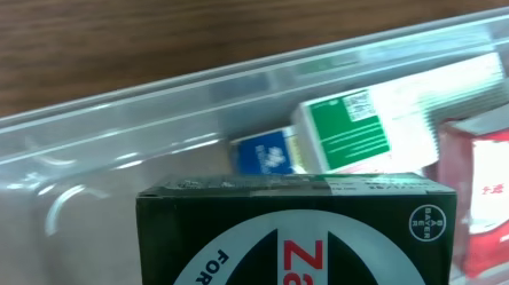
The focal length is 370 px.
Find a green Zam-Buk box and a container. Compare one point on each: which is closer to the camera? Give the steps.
Green Zam-Buk box: pixel (296, 261), depth ≈ 7.0 cm
Container: pixel (31, 177), depth ≈ 21.2 cm
Depths: 7.0 < 21.2
Closer: green Zam-Buk box
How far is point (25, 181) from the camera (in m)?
0.211
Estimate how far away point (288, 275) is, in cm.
7.0
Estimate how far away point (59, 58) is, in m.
0.220
